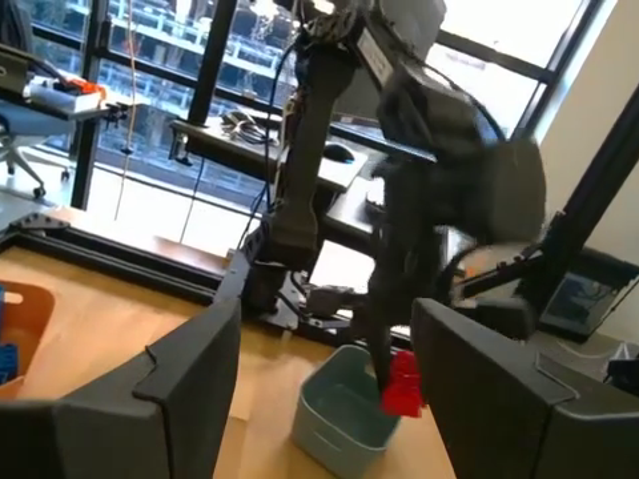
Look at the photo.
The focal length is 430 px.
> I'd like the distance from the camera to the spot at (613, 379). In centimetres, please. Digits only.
71.7
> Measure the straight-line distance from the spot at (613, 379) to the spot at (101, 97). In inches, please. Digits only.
84.2
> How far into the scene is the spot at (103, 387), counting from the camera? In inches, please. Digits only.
2.3
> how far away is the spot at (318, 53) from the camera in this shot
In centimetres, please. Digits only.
56.6
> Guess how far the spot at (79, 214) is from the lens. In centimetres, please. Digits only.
71.8
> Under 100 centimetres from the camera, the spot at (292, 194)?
Yes.
